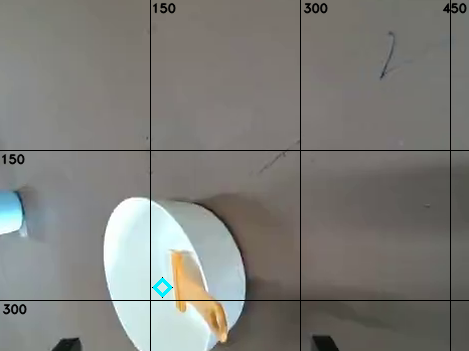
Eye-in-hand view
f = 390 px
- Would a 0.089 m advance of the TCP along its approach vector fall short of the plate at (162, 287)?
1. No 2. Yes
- 2.
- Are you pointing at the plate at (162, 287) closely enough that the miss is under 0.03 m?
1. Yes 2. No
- 2.
